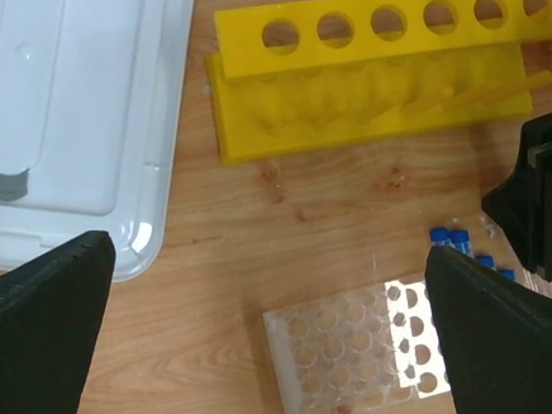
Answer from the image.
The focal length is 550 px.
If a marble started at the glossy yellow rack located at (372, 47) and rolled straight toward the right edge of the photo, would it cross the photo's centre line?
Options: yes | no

no

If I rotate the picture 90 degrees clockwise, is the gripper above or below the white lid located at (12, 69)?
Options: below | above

below

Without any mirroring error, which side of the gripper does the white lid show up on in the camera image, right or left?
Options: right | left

left

